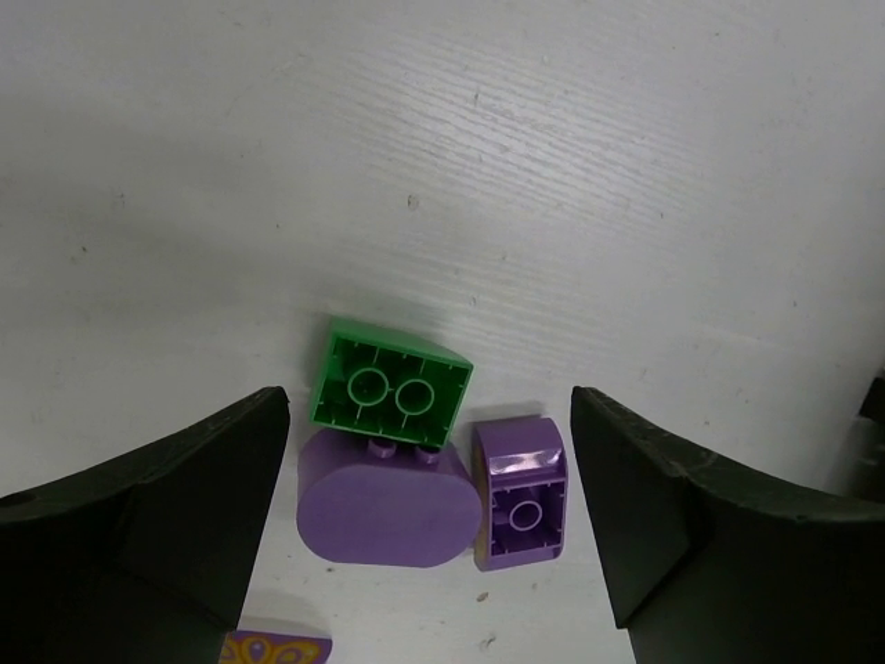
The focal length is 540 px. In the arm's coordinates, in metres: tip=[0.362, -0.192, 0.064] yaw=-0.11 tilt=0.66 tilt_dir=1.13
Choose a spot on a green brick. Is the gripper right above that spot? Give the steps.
Green brick: pixel (390, 389)
Going straight down, the gripper lands at: (405, 365)
Offset right in the image ≈ -0.005 m
Offset up in the image ≈ -0.009 m
Image right, in the arm's axes = (cos(yaw), sin(yaw)) = (cos(-0.11), sin(-0.11)) = (0.994, -0.110)
Image up, in the arm's axes = (-sin(yaw), cos(yaw)) = (0.110, 0.994)
Move = offset right * image right + offset up * image up = -0.005 * (0.994, -0.110) + (-0.009) * (0.110, 0.994) = (-0.006, -0.008) m
Goal = tip + move = (0.362, -0.192) + (-0.006, -0.008) = (0.356, -0.200) m
Length of the move = sqrt((-0.006)^2 + (-0.008)^2) = 0.010 m
Lined up (within 0.02 m)? 0.010 < 0.02, so yes
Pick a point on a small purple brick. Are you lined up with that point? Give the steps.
Small purple brick: pixel (522, 495)
Going straight down, the gripper lands at: (405, 365)
Offset right in the image ≈ 0.042 m
Offset up in the image ≈ -0.056 m
Image right, in the arm's axes = (cos(yaw), sin(yaw)) = (cos(-0.11), sin(-0.11)) = (0.994, -0.110)
Image up, in the arm's axes = (-sin(yaw), cos(yaw)) = (0.110, 0.994)
Move = offset right * image right + offset up * image up = 0.042 * (0.994, -0.110) + (-0.056) * (0.110, 0.994) = (0.036, -0.060) m
Goal = tip + move = (0.362, -0.192) + (0.036, -0.060) = (0.398, -0.252) m
Length of the move = sqrt(0.036^2 + (-0.060)^2) = 0.070 m
Lined up (within 0.02 m)? 0.070 >= 0.02, so no
